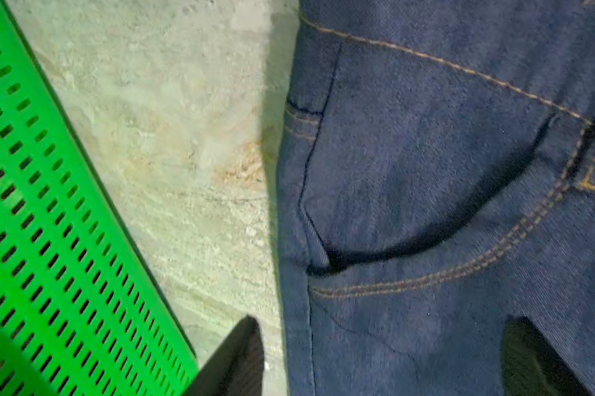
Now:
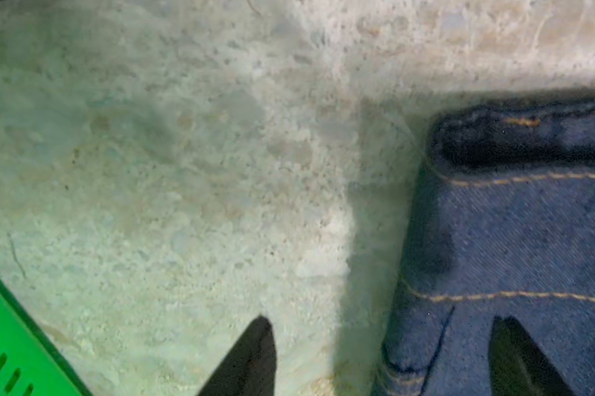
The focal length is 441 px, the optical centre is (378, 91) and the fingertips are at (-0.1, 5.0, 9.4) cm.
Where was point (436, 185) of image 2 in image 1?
out of view
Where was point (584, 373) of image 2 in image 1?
[466, 163]
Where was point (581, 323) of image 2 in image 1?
[461, 104]
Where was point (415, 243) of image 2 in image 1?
out of view
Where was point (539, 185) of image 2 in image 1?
out of view
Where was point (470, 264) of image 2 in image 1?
out of view
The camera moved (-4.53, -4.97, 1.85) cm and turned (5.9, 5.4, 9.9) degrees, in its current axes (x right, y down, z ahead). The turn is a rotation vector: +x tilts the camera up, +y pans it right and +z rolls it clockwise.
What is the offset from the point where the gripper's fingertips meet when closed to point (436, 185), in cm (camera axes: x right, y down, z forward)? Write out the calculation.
Same point in image 1: out of view, so can't triangulate
Estimated depth ≈ 10.2 cm
Right of the camera ≈ 1.3 cm
Down from the camera ≈ 2.0 cm
Offset = (right, down, depth) − fingertips = (1.3, 2.0, 10.2) − (-0.1, 5.0, 9.4) = (1.4, -3.0, 0.8) cm
Is that point where the fingertips would close? no
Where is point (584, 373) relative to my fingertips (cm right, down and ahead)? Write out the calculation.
Same point in image 1: (466, 163)
Lens distortion: small
Without the rotation = (466, 163) rotated by (-5.9, -5.4, -9.9) degrees = (440, 196)
Disparity in y = 196 − 373 = -177 px
Pixels from centre = 196 − 91 = 105 px
Depth = (focal length × move down − pixels from centre × move ahead) / disparity = (441 × (-4.97) − 105 × 1.85) / (-177) = (-2191.77 − 194.25) / (-177) = -2386.02 / (-177) = 13.5 cm
Right of the camera ≈ 6.3 cm
Down from the camera ≈ 8.2 cm
Offset = (right, down, depth) − fingertips = (6.3, 8.2, 13.5) − (-0.1, 5.0, 9.4) = (6.4, 3.2, 4.1) cm
Is that point where the fingertips would close? no
